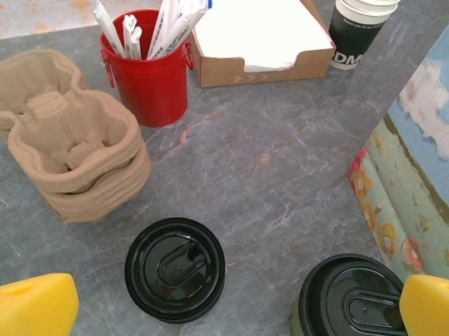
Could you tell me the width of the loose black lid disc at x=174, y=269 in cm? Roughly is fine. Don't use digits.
nine centimetres
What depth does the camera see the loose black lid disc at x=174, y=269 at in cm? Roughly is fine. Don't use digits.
thirty-one centimetres
